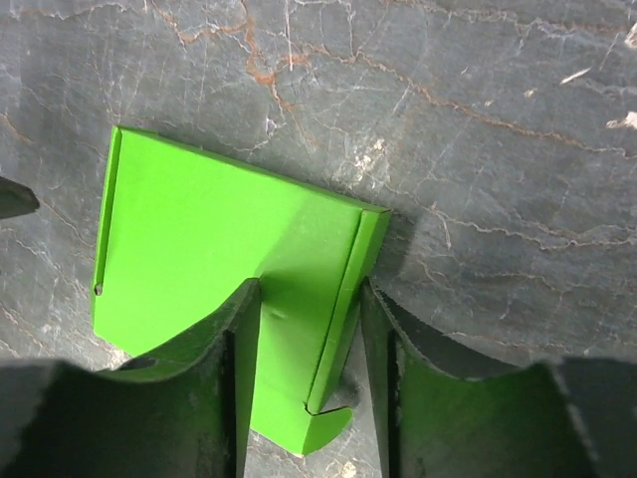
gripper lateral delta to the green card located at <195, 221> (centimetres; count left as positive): 4.7
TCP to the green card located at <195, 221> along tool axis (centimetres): 2.6
